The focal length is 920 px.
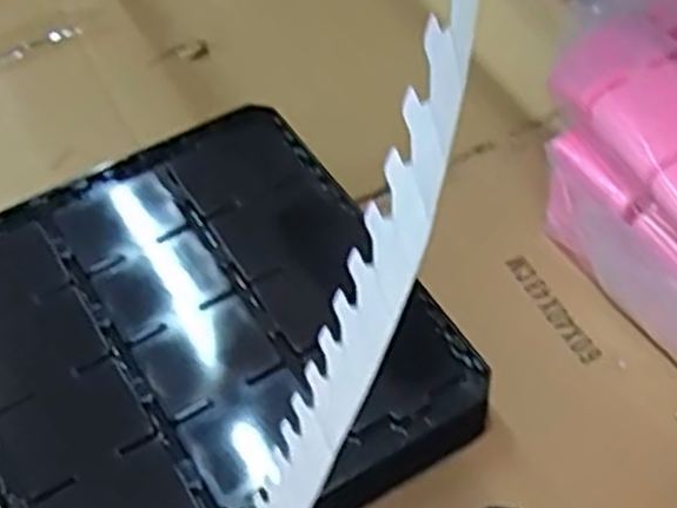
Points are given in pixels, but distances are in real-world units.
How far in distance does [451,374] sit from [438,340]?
1.13 inches

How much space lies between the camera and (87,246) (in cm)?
78.3

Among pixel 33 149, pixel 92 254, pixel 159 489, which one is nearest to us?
pixel 159 489

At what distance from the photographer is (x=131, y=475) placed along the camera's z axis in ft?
2.164

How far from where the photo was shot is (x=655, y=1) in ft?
2.447

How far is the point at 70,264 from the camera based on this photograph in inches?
30.51

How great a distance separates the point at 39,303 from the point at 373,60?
20.99 inches

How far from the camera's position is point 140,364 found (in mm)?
712

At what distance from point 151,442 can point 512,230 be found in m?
0.377

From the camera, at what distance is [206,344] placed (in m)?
0.715

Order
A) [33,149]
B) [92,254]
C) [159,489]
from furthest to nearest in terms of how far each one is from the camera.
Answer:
1. [33,149]
2. [92,254]
3. [159,489]

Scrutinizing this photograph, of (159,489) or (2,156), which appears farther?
(2,156)

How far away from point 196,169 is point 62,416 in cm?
25.2

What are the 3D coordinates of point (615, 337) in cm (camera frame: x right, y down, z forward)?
(23.7, 7.1, 76.8)

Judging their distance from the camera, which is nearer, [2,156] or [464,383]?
[464,383]

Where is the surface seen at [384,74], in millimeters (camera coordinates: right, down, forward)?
(57, -213, 1127)

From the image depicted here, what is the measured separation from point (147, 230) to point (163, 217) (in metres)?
0.021

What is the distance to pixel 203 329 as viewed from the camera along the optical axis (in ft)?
2.384

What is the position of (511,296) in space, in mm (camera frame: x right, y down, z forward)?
(152, 37, 797)

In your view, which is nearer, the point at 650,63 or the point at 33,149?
the point at 650,63

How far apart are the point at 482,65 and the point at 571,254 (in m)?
0.372

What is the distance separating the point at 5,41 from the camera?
1.086 m

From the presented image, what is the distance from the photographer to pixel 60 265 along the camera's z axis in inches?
30.42
